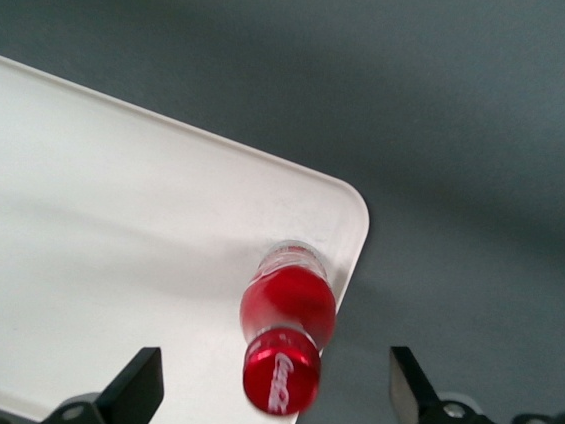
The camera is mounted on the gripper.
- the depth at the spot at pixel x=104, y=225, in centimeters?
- 31.4 cm
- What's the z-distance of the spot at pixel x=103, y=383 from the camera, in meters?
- 0.318 m
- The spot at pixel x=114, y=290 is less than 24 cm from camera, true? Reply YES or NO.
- NO
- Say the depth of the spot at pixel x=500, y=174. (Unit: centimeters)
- 31.3 cm
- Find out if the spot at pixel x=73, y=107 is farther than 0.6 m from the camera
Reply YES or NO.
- NO
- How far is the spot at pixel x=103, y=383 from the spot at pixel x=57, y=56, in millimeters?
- 267 mm
